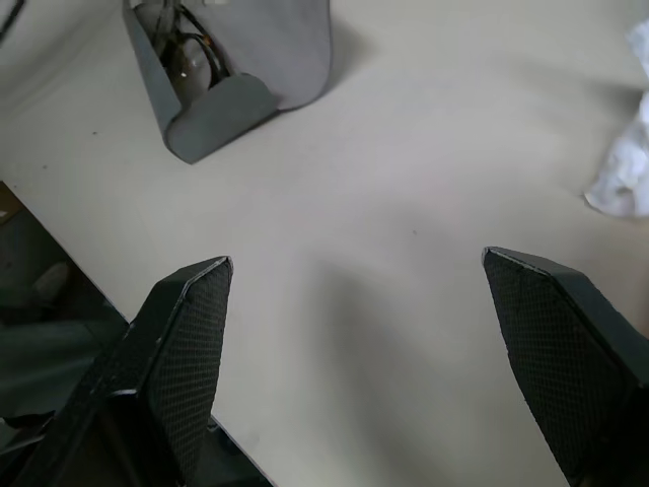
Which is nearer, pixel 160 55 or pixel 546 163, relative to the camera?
pixel 546 163

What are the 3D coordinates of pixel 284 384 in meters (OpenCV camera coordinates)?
(-0.013, 0.049, 0.137)

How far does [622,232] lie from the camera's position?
139 millimetres

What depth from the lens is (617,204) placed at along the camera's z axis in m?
0.145

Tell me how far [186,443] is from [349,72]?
0.203 metres

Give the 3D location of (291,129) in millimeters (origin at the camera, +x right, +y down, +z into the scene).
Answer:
(-15, -58, 206)

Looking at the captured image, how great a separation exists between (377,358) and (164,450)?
0.281ft

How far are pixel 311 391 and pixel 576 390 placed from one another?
8.6 centimetres

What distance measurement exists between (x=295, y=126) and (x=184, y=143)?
56 mm

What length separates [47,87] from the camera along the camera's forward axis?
0.936ft

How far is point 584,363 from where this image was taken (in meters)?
0.064

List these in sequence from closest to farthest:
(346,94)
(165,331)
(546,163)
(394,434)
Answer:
(165,331), (394,434), (546,163), (346,94)

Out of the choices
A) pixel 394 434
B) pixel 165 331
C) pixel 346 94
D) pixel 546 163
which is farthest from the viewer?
pixel 346 94

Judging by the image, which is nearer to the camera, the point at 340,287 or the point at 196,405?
the point at 196,405

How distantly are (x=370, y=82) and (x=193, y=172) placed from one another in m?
0.104

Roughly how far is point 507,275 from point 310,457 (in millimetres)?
83

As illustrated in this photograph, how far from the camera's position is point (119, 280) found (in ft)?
0.585

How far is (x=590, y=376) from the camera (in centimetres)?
6.2

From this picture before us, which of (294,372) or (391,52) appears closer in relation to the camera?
(294,372)

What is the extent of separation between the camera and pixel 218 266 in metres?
0.092

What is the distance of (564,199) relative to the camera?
15.0 centimetres

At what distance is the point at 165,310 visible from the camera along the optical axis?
0.218ft

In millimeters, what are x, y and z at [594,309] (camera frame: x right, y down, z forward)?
(45, 11, 66)
